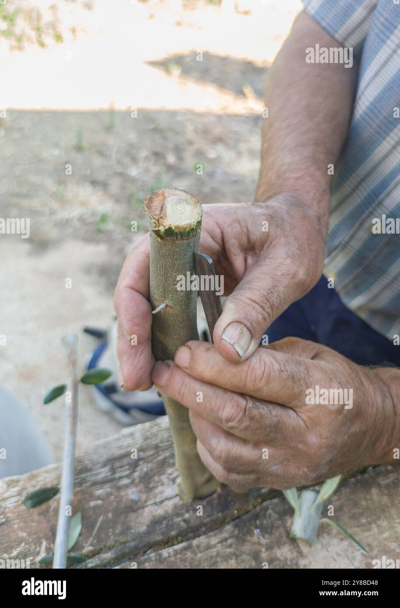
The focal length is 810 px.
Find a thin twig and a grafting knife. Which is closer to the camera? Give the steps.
Thin twig: pixel (67, 456), depth ≈ 59.6 cm
Grafting knife: pixel (212, 319), depth ≈ 53.2 cm
Depths: 53.2 < 59.6
Closer: grafting knife
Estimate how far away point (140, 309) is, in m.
0.534
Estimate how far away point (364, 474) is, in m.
0.615
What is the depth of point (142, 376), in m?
0.550
